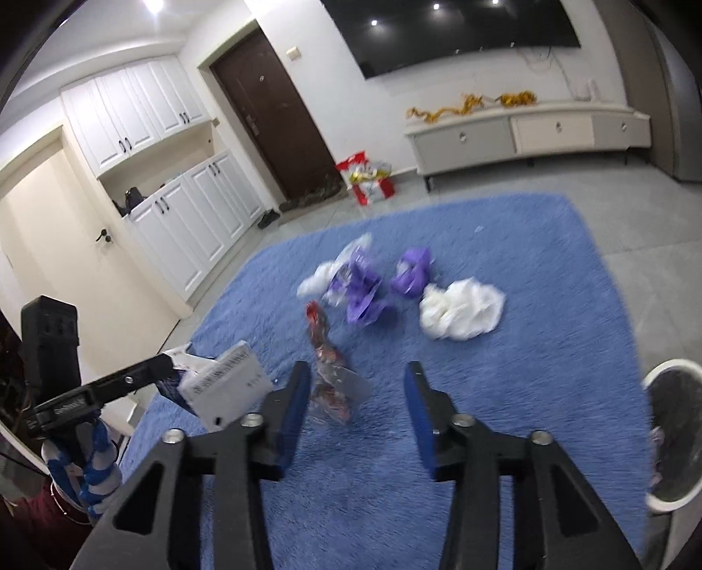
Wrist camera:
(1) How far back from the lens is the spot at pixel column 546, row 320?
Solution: I'd say 17.4 cm.
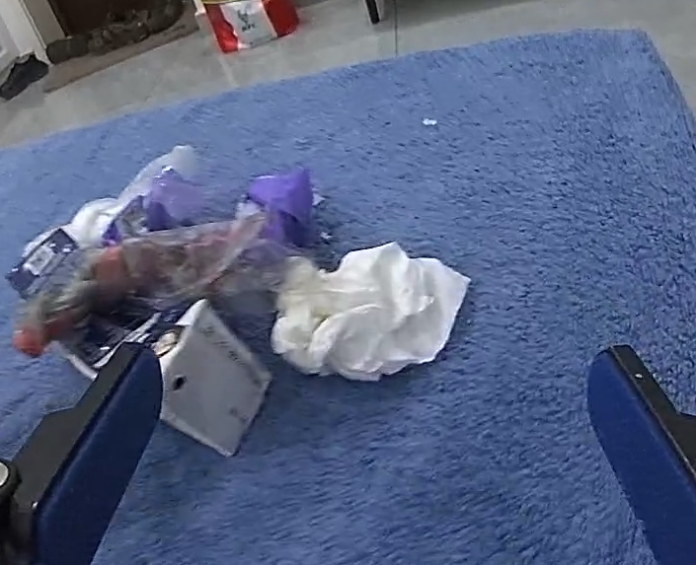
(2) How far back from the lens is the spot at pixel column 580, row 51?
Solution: I'd say 31.8 cm.
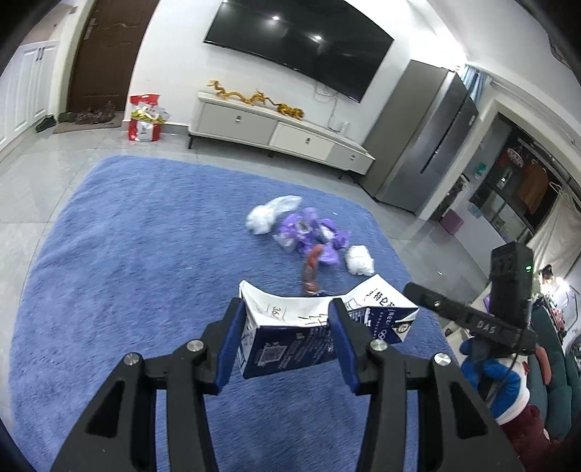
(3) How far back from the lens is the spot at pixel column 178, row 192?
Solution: I'd say 30.1 cm.
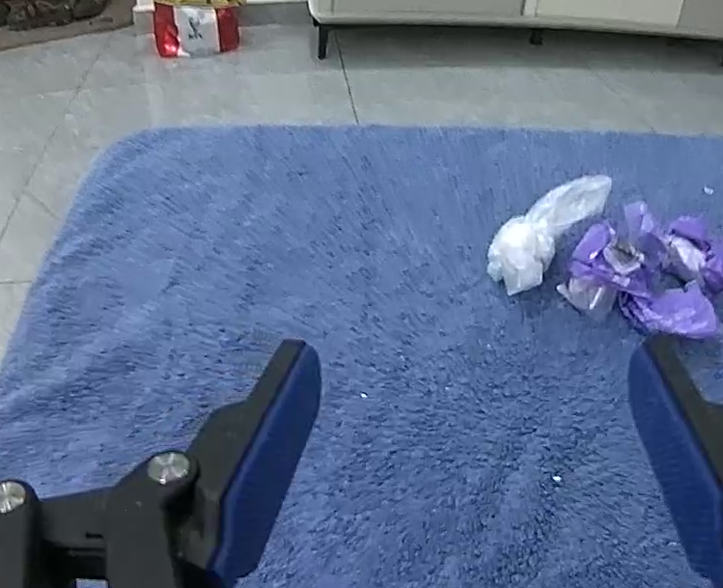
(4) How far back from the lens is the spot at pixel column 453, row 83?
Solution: I'd say 154.1 cm.
